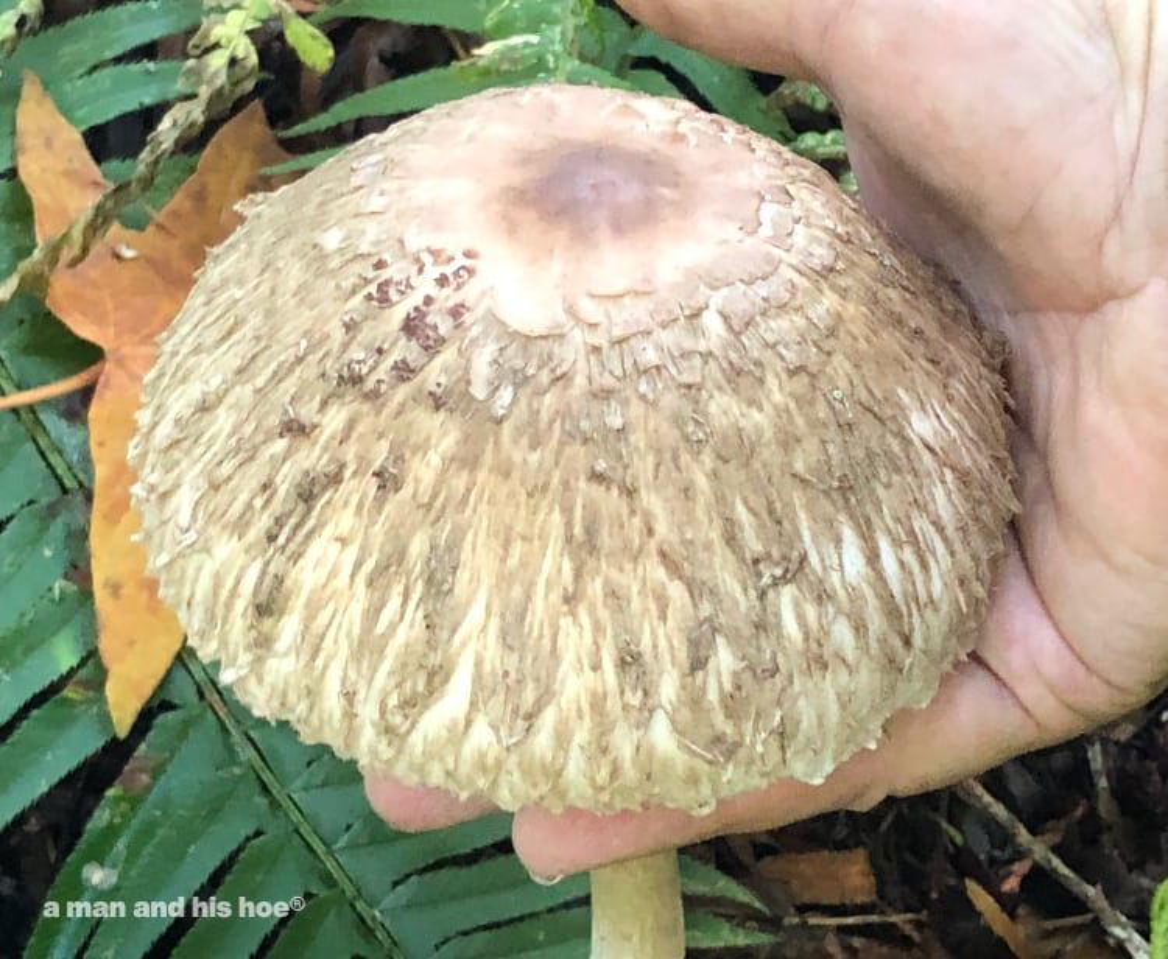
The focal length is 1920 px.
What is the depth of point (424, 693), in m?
0.249
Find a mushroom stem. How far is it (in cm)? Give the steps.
Pixel: (637, 909)
Edge pixels: (628, 958), (650, 855)
Apparent size = sqrt((650 - 628)^2 + (958 - 855)^2) = 105 px
Actual size: about 1.8 cm
Distance = focal length * actual size / apparent size = 1920 * 1.8 / 105 = 32.9 cm
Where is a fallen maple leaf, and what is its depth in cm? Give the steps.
Pixel: (128, 337)
Edge pixels: (39, 84), (123, 734)
Apparent size = sqrt((123 - 39)^2 + (734 - 84)^2) = 655 px
Actual size: about 11.7 cm
Distance = focal length * actual size / apparent size = 1920 * 11.7 / 655 = 34.3 cm
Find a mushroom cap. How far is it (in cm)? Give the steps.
Pixel: (573, 460)
Edge pixels: (144, 422), (1009, 497)
Apparent size = sqrt((1009 - 144)^2 + (497 - 422)^2) = 868 px
Actual size: about 11.6 cm
Distance = focal length * actual size / apparent size = 1920 * 11.6 / 868 = 25.7 cm
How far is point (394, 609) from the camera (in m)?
0.251
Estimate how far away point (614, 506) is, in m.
0.250
